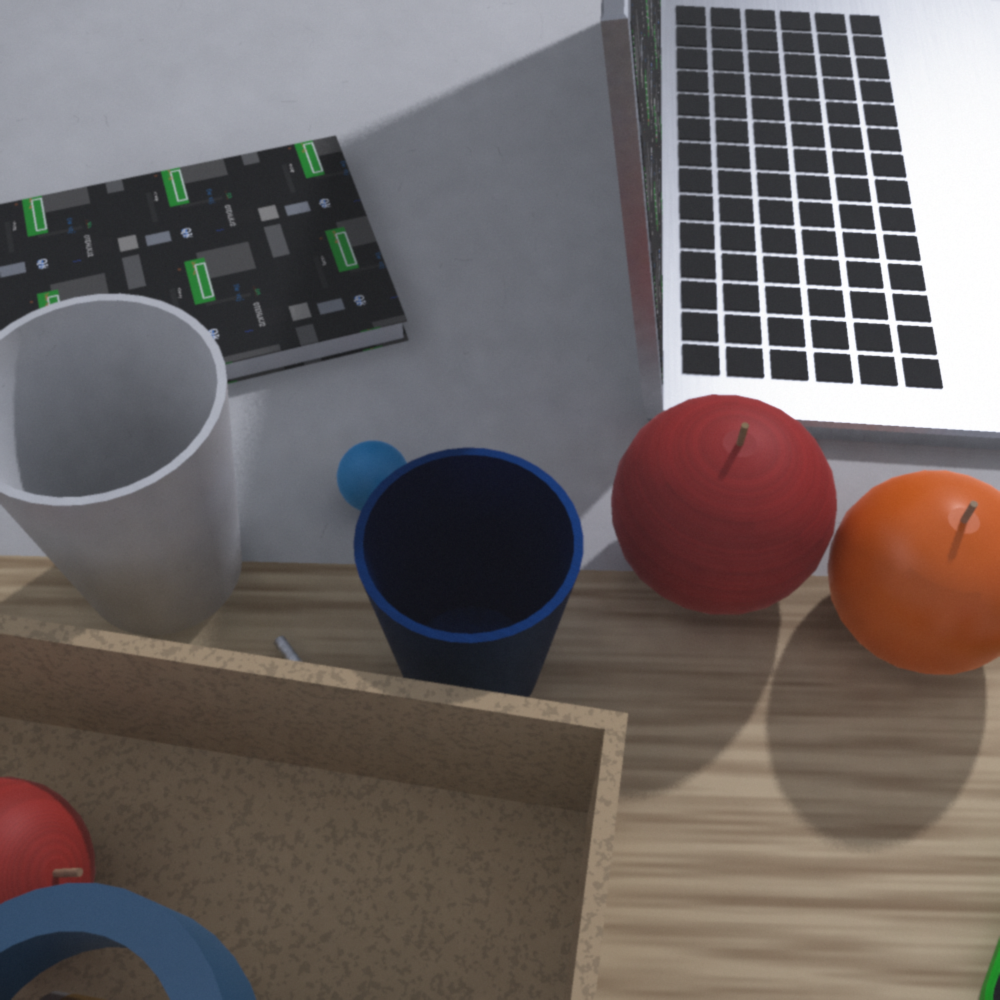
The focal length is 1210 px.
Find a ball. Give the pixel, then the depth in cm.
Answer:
[366,470], 47.0 cm

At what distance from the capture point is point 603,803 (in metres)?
0.35

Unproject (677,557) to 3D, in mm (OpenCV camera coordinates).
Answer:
(61, 20, 418)

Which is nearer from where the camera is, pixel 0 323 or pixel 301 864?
pixel 301 864

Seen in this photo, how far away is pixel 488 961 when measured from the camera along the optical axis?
15.36 inches

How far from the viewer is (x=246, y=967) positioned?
388 millimetres

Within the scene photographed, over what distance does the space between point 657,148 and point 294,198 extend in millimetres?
173

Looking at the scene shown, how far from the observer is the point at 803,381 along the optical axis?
518 millimetres

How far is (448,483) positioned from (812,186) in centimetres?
28.5

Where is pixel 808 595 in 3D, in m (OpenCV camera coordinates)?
(0.120, 0.037, 0.471)

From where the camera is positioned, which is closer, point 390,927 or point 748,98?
point 390,927

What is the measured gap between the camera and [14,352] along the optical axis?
15.92 inches

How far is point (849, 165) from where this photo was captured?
0.59m

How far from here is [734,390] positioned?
1.688 ft

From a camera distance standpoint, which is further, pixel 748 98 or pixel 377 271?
pixel 748 98

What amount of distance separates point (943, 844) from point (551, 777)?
0.459 feet

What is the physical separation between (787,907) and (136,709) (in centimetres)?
22.8

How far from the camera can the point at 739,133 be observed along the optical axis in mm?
606
